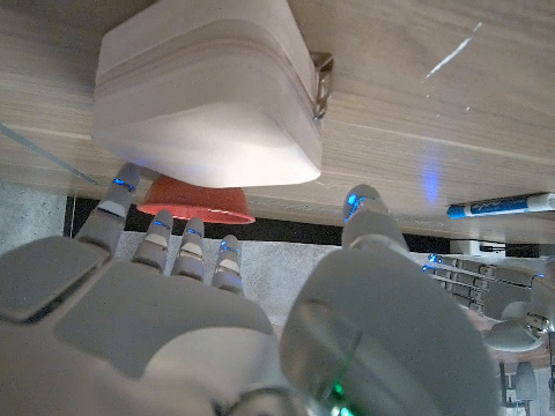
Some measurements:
Between the jewelry box at column 208, row 97 and the marker at column 502, row 206, the nearer to the camera turns out to be the jewelry box.
In camera coordinates, the spot at pixel column 17, row 238 has a depth of 53.8 cm.
The real-world distance between the jewelry box at column 208, row 97 and the marker at column 502, row 206 is approximately 43.9 cm.
From the viewpoint of this photo, the spot at pixel column 424, row 209 is 50.8 cm away.
The Euclidean distance from the spot at pixel column 119, row 16 to the spot at pixel column 413, row 28 measures 12.6 cm.
Between the spot at pixel column 288, row 231 and the spot at pixel column 119, row 16, the one lying at greater depth is the spot at pixel column 288, row 231.
The depth of the spot at pixel column 337, row 130 is 20.9 cm.
